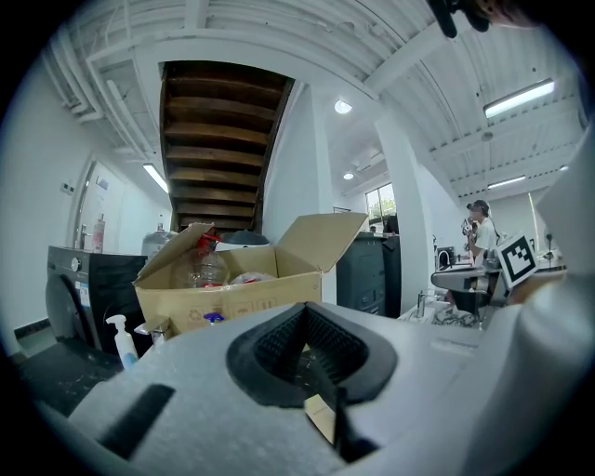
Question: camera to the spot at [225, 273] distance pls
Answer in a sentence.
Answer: The spot at [225, 273] sits about 58.8cm away.

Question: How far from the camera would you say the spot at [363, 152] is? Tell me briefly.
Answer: Roughly 399.4cm from the viewpoint.

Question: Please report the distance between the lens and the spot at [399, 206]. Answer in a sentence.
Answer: It's roughly 109.7cm from the lens.

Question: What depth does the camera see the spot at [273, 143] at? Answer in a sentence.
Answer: I'd say 138.8cm.

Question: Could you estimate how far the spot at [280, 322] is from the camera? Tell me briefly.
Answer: About 7.9cm from the camera.

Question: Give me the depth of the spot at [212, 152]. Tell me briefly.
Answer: Somewhere near 129.7cm.

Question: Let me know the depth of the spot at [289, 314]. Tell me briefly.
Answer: 8.9cm or so.

